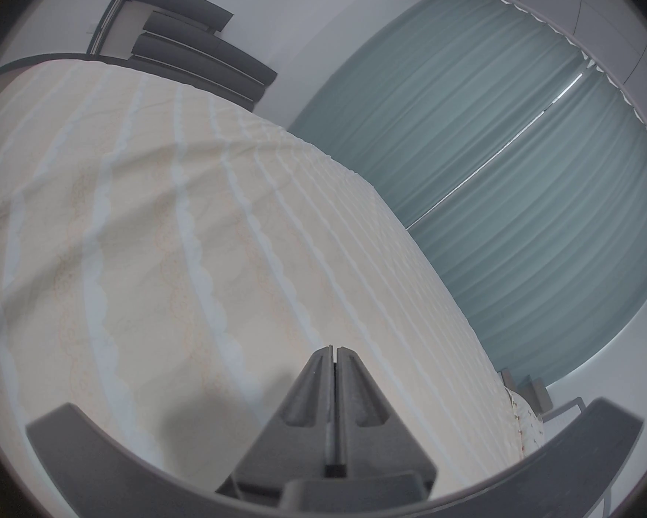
Q1. What depth does the camera see the surface at [285, 306] at, in cm? Roughly is fine.
A1. 17 centimetres

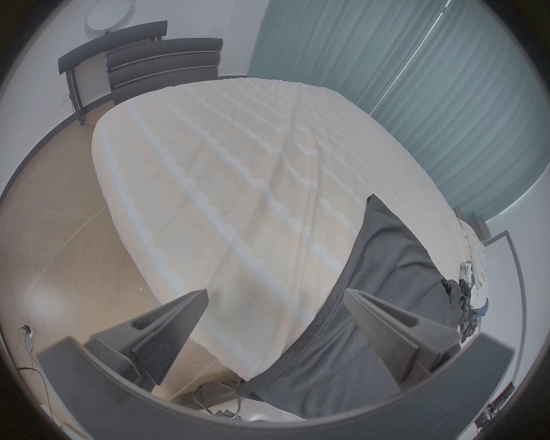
Q2. What depth does the camera see the surface at [361, 181] at, in cm? Roughly is fine.
A2. 31 centimetres

